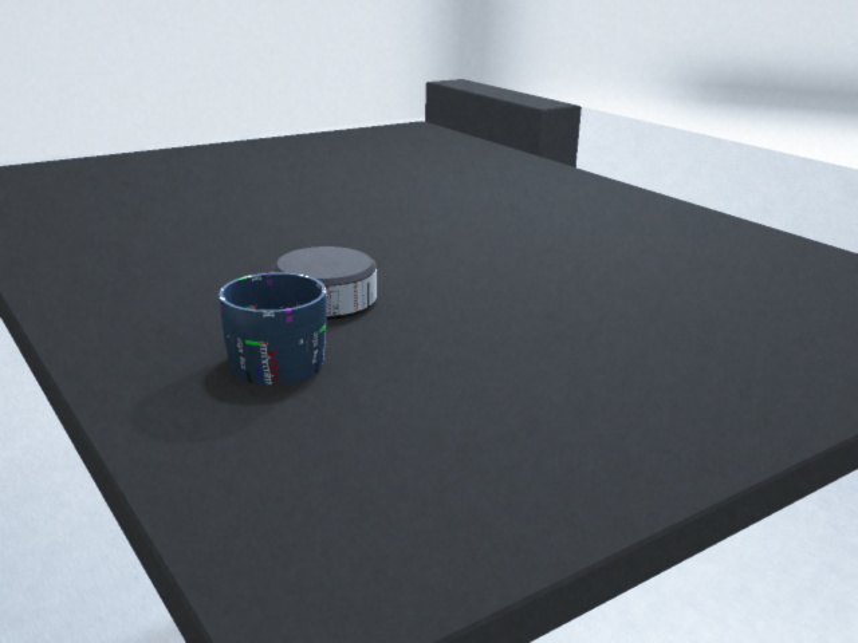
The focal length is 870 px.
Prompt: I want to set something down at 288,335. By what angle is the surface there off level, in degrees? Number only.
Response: 88

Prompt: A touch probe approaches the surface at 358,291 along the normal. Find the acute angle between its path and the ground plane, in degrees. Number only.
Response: 0

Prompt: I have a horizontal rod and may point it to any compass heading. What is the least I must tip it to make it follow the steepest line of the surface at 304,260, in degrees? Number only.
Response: 0

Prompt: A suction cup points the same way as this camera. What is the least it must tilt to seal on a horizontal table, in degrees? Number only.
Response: 66

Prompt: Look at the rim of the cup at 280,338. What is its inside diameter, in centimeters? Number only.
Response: 6.7

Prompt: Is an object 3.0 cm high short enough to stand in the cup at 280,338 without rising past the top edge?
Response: Yes.

